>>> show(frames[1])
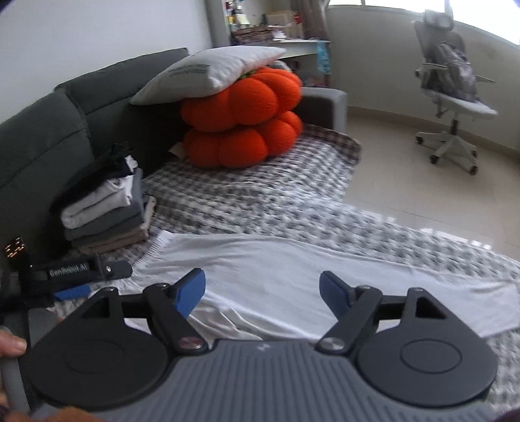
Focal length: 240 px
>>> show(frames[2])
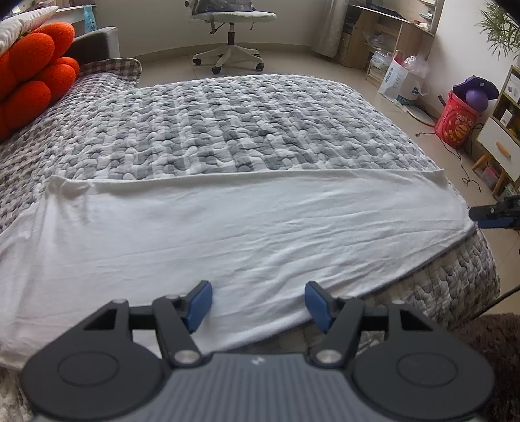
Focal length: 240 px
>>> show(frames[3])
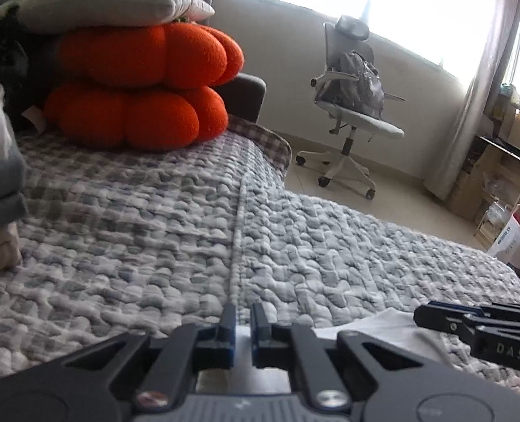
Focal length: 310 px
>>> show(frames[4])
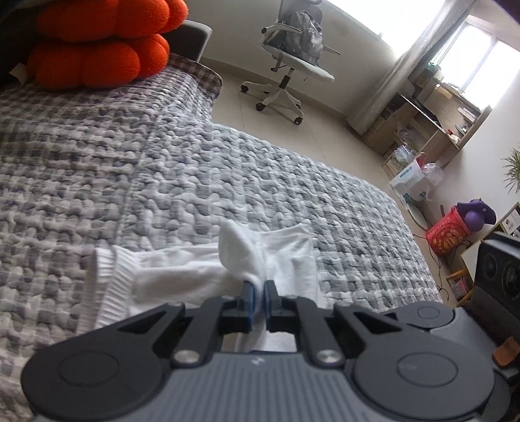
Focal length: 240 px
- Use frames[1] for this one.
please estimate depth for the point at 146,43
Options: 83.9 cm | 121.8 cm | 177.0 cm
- 83.9 cm
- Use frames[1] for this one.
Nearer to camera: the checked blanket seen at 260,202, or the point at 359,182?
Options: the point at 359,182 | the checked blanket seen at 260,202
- the checked blanket seen at 260,202
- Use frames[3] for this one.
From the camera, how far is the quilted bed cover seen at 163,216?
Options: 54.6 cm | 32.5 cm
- 32.5 cm
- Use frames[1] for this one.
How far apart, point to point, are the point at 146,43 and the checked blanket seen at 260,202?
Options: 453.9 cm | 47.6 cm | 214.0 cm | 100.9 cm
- 100.9 cm
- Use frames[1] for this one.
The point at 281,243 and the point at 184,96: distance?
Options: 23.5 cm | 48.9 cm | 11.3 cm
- 48.9 cm
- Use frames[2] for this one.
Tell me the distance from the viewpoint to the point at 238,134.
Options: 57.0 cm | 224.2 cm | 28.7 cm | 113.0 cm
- 28.7 cm
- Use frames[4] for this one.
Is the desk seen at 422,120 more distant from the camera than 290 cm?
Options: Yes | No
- No
